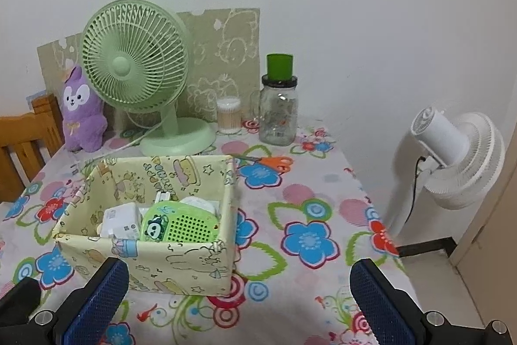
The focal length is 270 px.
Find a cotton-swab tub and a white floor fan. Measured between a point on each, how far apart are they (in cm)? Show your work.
Cotton-swab tub: pixel (228, 115), depth ≈ 58.9 cm
White floor fan: pixel (453, 156), depth ≈ 52.3 cm
Offset in the image plane ≈ 58.2 cm
Depth offset = 58.9 - 52.3 = 6.6 cm
Total distance = sqrt(offset in the image plane^2 + depth offset^2) = sqrt(58.2^2 + 6.6^2) = 58.6 cm
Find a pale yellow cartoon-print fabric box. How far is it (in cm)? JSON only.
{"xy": [171, 265], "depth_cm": 25.0}
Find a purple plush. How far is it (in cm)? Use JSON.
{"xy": [81, 113], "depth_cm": 54.2}
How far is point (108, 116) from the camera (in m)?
0.653
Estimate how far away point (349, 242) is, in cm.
34.7
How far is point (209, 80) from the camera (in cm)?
61.8
